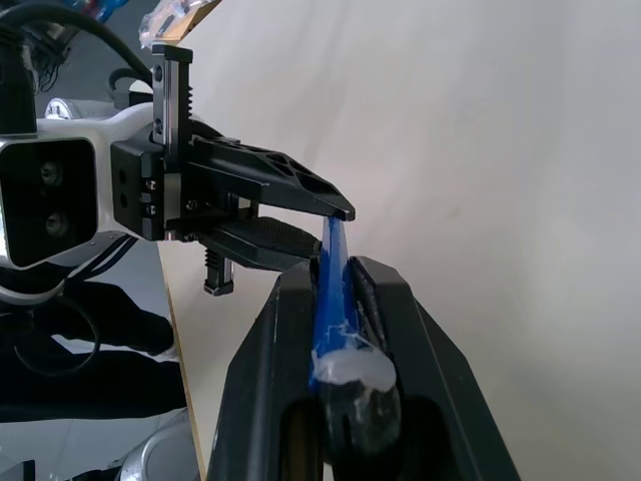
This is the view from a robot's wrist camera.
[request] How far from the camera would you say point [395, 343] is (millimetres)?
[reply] 64
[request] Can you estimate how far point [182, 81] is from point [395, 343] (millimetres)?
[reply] 128
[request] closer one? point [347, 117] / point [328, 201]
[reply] point [328, 201]
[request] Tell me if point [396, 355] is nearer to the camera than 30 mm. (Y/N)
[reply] N
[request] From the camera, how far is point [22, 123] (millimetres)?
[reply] 140
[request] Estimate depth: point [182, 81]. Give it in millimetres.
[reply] 147
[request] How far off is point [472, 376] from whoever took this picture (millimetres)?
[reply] 64
